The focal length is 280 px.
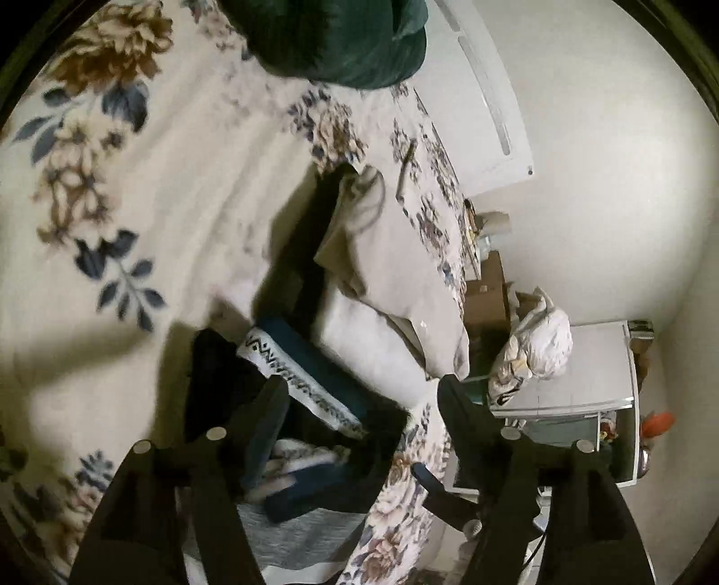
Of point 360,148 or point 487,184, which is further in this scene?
point 487,184

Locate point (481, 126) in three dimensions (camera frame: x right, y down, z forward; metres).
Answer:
(0.589, -0.873, 1.054)

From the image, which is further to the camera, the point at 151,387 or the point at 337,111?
the point at 337,111

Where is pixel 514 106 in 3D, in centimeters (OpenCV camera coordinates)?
(73.8, -94.9, 91.2)

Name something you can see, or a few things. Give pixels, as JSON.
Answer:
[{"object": "fleecy floral bed blanket", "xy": [135, 189]}]

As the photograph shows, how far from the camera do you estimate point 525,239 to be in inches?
64.27

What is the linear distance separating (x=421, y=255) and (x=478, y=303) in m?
1.561

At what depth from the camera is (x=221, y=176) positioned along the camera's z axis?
22.3cm

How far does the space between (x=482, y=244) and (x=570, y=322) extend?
158.4 cm

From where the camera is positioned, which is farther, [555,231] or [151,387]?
[555,231]

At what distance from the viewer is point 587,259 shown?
5.134 feet

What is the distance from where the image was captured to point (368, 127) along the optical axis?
0.477m

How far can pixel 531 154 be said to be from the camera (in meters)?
1.099

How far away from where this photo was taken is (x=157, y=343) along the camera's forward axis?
0.525ft

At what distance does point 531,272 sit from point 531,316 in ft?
1.555

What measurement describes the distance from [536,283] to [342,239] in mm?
2254

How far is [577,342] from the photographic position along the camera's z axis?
6.876 ft

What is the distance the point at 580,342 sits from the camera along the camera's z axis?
208.0 cm
